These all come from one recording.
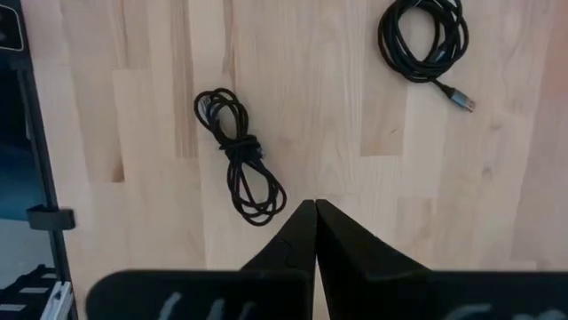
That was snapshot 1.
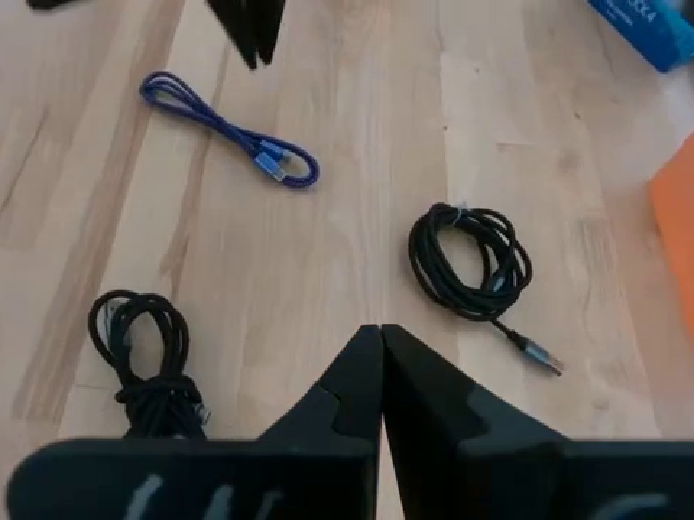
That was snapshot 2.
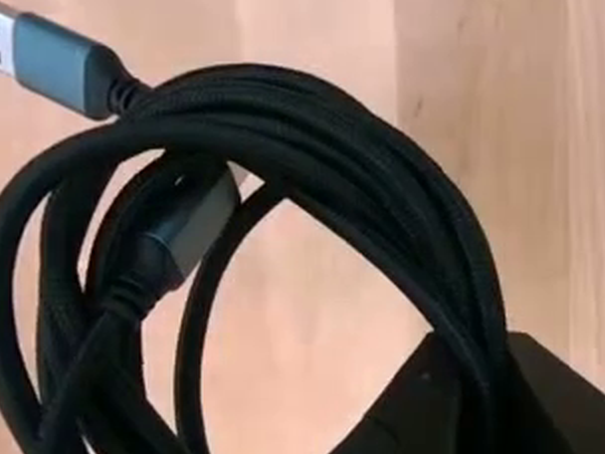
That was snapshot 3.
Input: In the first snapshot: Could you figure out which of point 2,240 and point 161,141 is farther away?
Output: point 2,240
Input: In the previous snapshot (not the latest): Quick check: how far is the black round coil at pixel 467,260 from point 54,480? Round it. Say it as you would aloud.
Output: thirty-three centimetres
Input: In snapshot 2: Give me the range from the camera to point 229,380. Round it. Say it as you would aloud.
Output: twenty-seven centimetres
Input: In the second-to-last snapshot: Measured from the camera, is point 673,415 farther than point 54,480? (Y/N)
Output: Y
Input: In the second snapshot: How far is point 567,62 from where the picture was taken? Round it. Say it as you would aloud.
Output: forty-seven centimetres
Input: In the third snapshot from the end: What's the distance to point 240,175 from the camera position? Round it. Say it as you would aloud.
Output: thirty-three centimetres
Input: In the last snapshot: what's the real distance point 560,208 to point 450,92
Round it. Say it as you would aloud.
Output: five centimetres
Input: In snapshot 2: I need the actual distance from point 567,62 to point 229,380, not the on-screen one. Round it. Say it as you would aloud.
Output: forty-four centimetres
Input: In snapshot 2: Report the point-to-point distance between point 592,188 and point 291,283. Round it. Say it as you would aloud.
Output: twenty-seven centimetres
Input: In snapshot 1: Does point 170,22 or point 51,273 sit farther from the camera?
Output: point 51,273
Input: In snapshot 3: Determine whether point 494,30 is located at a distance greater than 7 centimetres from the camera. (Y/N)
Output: Y
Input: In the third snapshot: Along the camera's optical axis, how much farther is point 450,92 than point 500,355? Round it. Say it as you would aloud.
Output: ten centimetres
